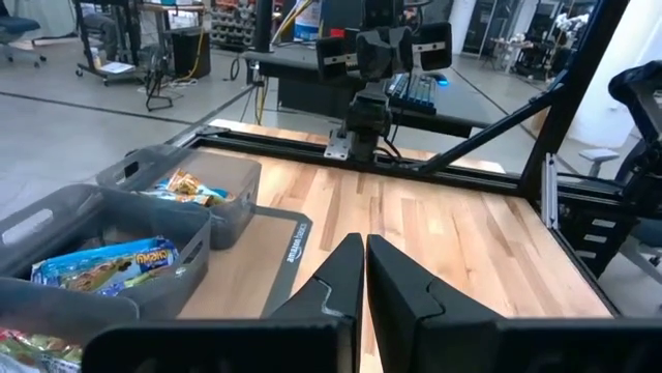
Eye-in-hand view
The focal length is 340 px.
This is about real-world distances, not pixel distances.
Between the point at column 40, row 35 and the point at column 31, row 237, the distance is 4936 millimetres.
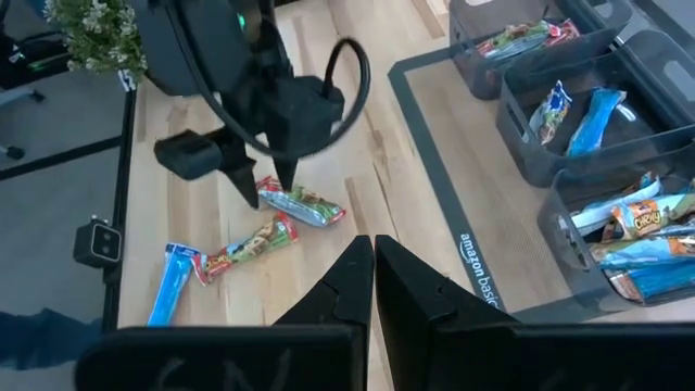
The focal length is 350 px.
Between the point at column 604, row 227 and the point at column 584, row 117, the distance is 156 millimetres.
